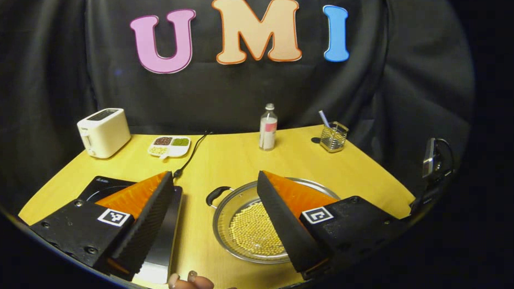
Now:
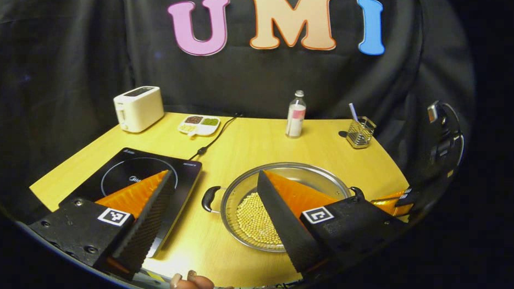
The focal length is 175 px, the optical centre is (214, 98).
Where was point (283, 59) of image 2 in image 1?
[250, 73]
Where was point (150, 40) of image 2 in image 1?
[111, 58]
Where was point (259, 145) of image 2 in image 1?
[235, 162]
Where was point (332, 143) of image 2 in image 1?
[307, 151]
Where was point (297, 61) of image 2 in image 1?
[264, 74]
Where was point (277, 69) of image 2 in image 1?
[244, 83]
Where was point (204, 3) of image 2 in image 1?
[168, 17]
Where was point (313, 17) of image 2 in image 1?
[279, 28]
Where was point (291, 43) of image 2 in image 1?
[257, 56]
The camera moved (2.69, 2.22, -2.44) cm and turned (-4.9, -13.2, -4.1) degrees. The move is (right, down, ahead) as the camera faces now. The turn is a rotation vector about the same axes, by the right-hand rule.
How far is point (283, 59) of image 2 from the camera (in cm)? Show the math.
Match in image 1: (250, 73)
Lens distortion: too large to triangulate
Depth ≈ 64.2 cm
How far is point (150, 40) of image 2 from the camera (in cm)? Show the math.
Match in image 1: (111, 58)
Lens distortion: too large to triangulate
Depth ≈ 80.6 cm
